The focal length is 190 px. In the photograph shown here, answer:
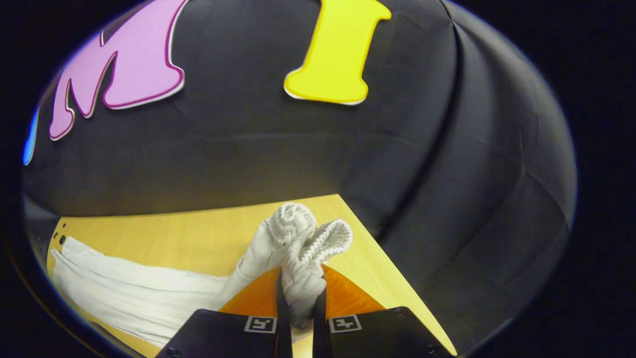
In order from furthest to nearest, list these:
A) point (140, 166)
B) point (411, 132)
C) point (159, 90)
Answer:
point (411, 132)
point (140, 166)
point (159, 90)

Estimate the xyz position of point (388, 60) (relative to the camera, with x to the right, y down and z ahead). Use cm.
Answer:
(17.6, -31.7, 33.4)

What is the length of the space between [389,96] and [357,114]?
111mm

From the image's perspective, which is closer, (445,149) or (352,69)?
(352,69)

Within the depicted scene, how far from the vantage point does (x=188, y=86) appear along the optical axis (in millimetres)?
243

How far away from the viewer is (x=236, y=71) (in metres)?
0.26

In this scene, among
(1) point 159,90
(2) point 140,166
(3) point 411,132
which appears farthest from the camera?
(3) point 411,132

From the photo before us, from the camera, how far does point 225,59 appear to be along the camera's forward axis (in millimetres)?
233

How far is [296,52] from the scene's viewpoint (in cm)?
27.0

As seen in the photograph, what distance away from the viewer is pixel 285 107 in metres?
0.36

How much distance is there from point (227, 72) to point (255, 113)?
0.380ft

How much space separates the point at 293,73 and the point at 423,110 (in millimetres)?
437

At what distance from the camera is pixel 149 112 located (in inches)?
9.32

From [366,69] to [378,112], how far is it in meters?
0.15

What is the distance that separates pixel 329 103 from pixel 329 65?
0.330 ft

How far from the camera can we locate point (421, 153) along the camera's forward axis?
0.66 meters

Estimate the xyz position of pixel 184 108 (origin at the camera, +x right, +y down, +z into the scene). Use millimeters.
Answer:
(-256, -162, 274)

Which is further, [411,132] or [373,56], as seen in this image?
[411,132]

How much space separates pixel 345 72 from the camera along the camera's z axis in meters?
0.34

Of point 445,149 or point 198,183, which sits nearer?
point 198,183

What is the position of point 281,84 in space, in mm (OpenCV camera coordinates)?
(-66, -209, 317)

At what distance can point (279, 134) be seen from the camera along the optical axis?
412 millimetres

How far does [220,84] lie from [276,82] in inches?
4.17
